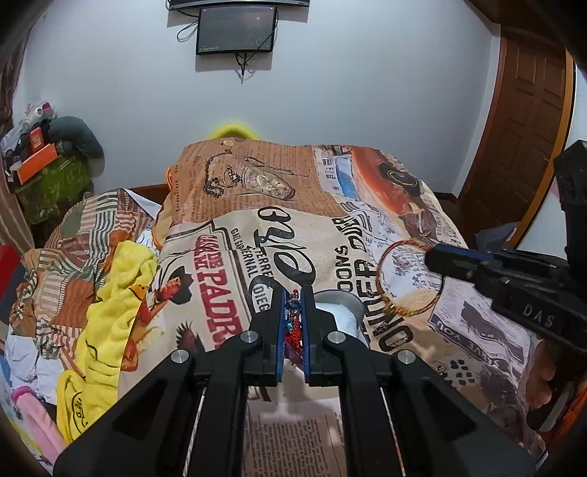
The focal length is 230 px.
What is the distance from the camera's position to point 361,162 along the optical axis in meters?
0.688

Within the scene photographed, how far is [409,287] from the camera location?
0.285 metres

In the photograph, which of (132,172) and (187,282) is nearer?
(187,282)

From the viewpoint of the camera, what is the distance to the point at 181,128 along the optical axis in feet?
3.585

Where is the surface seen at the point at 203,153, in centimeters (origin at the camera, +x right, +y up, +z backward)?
(-23.1, 21.3, -51.7)

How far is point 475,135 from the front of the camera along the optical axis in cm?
144.5

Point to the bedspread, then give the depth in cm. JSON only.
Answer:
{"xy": [286, 190], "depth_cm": 52.1}

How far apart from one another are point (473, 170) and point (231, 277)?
2.298m

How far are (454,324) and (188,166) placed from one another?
61.6 centimetres

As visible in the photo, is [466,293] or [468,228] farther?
[468,228]

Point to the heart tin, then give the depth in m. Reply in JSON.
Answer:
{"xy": [339, 302], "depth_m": 0.249}

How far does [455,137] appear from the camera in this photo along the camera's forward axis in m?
1.473

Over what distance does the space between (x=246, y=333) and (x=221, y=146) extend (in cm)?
61.4

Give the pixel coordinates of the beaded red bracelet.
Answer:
(292,324)

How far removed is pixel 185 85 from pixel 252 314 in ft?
4.188

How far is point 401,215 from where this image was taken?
58.3 centimetres

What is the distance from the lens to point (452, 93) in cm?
118.7

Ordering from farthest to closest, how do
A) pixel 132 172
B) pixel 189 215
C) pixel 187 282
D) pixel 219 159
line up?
1. pixel 132 172
2. pixel 219 159
3. pixel 189 215
4. pixel 187 282

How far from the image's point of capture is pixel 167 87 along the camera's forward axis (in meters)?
0.906

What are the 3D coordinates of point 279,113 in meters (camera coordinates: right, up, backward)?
(-0.084, 0.718, -1.184)
